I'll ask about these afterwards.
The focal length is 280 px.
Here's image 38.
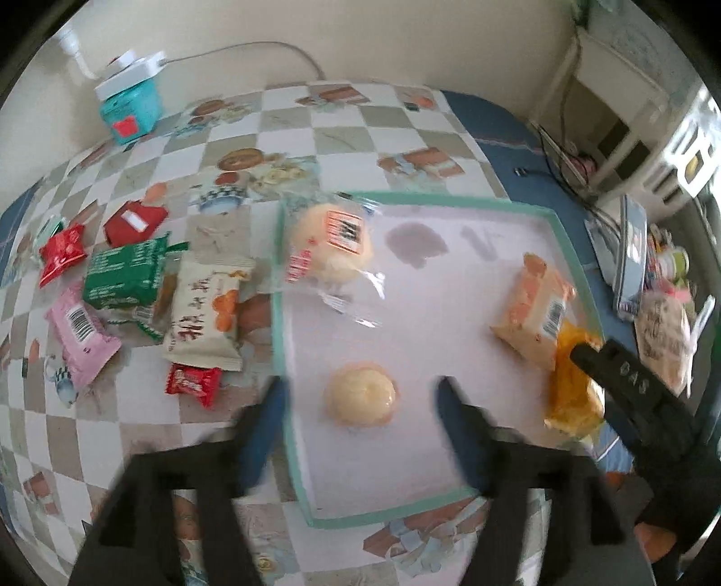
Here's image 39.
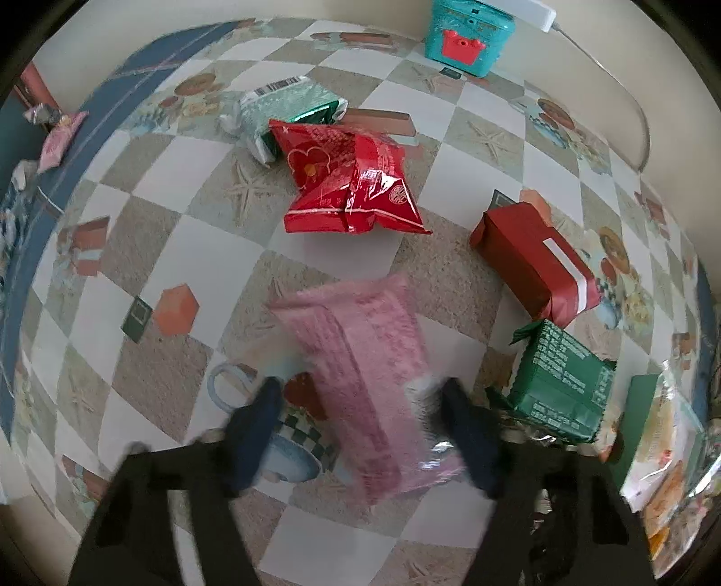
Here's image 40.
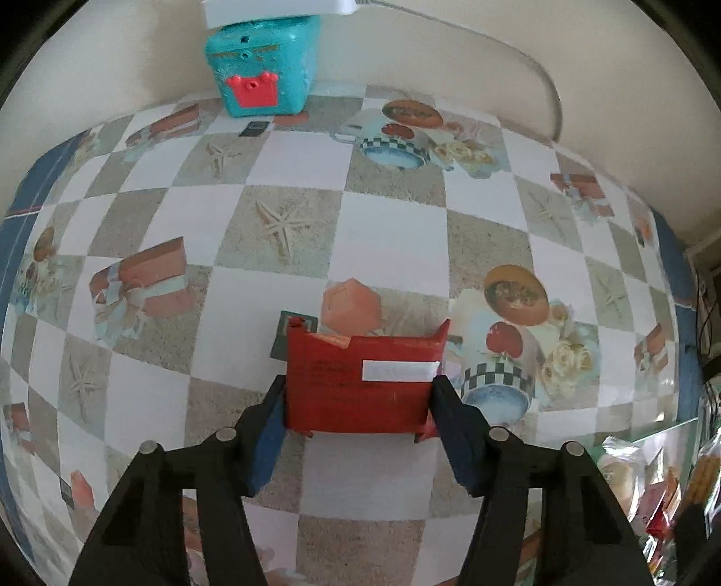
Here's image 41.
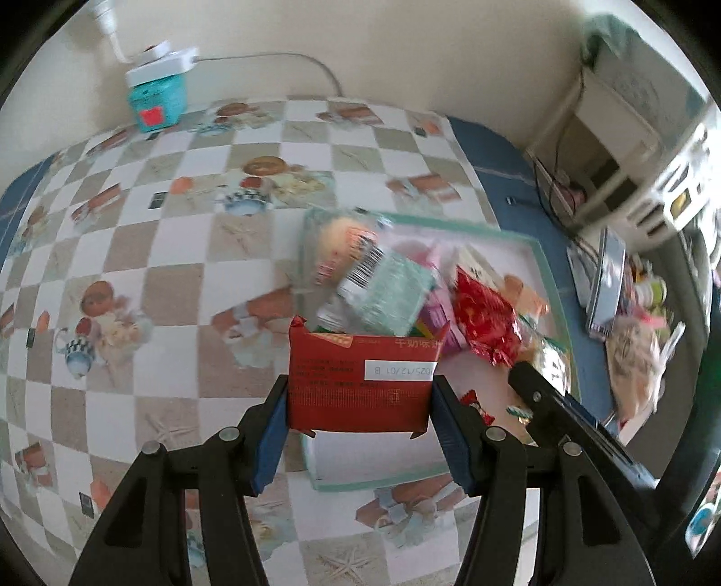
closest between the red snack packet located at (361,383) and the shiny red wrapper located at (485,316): The red snack packet.
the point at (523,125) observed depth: 43.8 centimetres.
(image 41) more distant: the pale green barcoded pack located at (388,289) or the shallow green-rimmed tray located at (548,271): The shallow green-rimmed tray.
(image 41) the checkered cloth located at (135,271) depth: 20.7 centimetres.
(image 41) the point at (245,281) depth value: 23.0 centimetres.
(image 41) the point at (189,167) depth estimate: 26.3 centimetres.
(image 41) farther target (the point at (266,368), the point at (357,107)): The point at (357,107).
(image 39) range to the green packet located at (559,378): 9.2 centimetres.
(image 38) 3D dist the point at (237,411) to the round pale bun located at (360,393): 9.0 centimetres.
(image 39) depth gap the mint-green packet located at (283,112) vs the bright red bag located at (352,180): 2.2 centimetres.
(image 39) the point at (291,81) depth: 13.9 centimetres.
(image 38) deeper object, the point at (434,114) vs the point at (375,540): The point at (434,114).
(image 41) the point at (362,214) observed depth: 23.6 centimetres.
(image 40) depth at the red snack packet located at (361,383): 10.6 centimetres.
